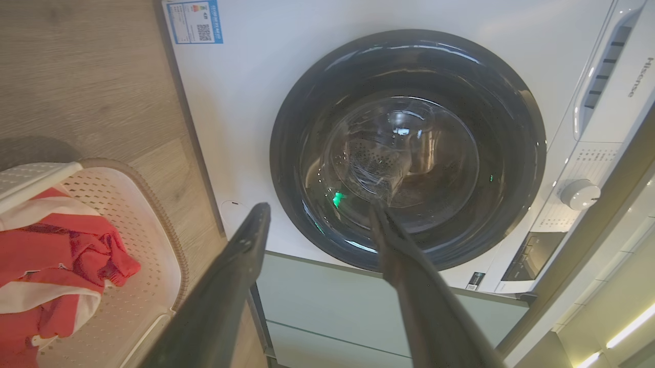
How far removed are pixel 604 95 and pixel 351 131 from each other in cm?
38.9

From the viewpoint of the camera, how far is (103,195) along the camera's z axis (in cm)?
35.1

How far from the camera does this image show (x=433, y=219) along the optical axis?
518mm

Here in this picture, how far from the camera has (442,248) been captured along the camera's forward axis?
51.6cm

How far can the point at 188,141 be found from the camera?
0.587m

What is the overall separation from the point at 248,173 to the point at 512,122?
512mm

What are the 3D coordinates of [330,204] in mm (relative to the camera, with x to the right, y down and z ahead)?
(9, 59, 544)

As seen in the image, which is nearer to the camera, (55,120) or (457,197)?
(55,120)

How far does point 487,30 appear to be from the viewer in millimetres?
337

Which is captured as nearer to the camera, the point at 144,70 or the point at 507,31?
the point at 507,31

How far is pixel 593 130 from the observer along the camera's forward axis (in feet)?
1.226

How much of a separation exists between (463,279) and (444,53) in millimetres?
514

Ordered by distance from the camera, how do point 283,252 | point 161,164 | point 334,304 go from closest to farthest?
point 161,164 < point 283,252 < point 334,304

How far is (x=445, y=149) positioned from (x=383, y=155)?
0.113 metres

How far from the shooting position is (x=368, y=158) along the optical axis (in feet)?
1.669

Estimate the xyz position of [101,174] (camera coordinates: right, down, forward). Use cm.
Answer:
(-29.8, -0.5, 32.1)

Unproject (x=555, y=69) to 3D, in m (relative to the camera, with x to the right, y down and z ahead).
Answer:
(0.330, -0.156, 0.343)

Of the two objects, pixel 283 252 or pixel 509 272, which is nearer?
pixel 509 272

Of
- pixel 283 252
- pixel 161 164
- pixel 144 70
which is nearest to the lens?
pixel 144 70

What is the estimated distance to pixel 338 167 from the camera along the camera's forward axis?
1.718 feet

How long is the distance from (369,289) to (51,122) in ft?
2.473

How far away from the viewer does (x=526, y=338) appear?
650 mm

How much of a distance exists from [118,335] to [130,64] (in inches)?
17.59
